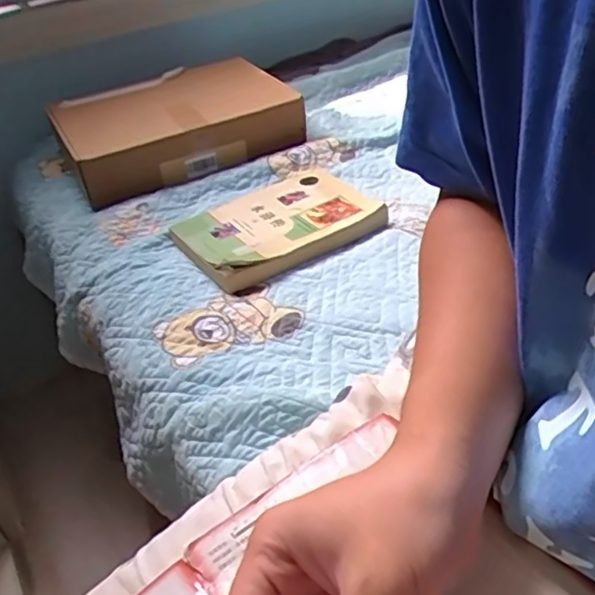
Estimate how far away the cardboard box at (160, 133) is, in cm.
100.0
